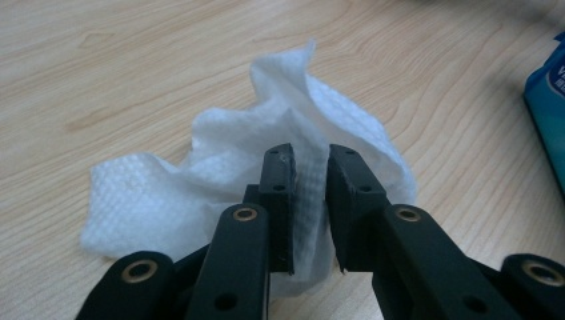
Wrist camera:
For this image, determine the depth of the spot at pixel x=271, y=159.
(a) 3.7 inches
(b) 1.3 inches
(c) 2.2 inches
(d) 6.3 inches
a
Camera distance of the white wipe at x=239, y=152?
(a) 35.0 inches
(b) 8.9 inches
(c) 17.7 inches
(d) 4.5 inches
d
Compute the depth of the spot at pixel x=103, y=262 in camera coordinates.
(a) 0.4 inches
(b) 3.9 inches
(c) 0.9 inches
(d) 1.8 inches
b
The spot at pixel x=104, y=218 — depth?
(a) 3.9 inches
(b) 1.3 inches
(c) 6.6 inches
(d) 2.3 inches
a
How far does the spot at pixel x=437, y=83 lie from the point of view of this shot?
(a) 3.7 inches
(b) 14.8 inches
(c) 29.5 inches
(d) 7.5 inches
d
